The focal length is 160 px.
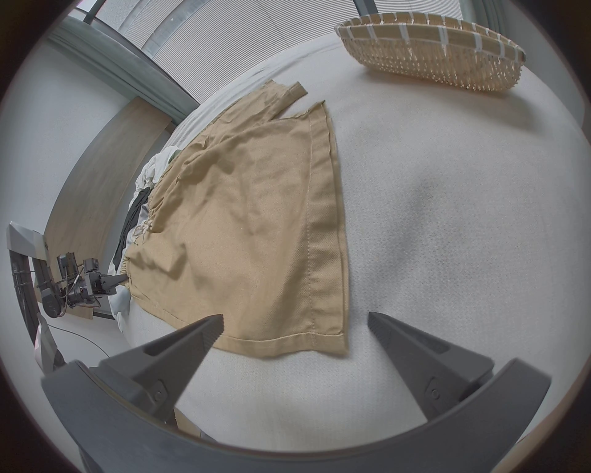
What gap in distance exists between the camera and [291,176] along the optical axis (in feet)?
0.459

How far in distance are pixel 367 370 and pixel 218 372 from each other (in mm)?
126

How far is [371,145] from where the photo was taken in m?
0.107

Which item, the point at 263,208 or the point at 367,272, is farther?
the point at 263,208

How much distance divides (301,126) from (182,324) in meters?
0.271

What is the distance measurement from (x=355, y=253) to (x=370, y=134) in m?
0.099

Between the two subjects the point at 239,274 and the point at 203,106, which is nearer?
the point at 239,274

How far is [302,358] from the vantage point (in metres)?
0.085

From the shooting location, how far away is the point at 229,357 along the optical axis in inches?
4.29

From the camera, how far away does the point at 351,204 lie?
0.338 feet

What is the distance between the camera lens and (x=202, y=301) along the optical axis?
0.481 feet

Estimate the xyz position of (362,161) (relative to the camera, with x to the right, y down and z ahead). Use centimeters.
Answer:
(5.1, -5.6, 10.8)

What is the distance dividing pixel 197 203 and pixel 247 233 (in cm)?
12.9

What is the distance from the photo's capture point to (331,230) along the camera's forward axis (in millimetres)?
101

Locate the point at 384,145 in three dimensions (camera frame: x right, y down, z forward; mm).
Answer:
(69, -70, 101)

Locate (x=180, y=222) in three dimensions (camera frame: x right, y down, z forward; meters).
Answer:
(-0.182, -0.022, 0.220)

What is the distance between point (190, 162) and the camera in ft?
0.706

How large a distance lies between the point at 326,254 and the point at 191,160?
0.259 metres

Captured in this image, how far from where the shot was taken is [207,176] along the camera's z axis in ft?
0.670

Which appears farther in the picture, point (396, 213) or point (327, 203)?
point (327, 203)

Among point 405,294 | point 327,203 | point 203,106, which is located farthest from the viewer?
point 203,106

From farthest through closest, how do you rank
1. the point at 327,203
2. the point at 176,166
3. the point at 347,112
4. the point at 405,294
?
the point at 176,166, the point at 347,112, the point at 327,203, the point at 405,294

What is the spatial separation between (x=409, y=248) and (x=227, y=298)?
143 millimetres
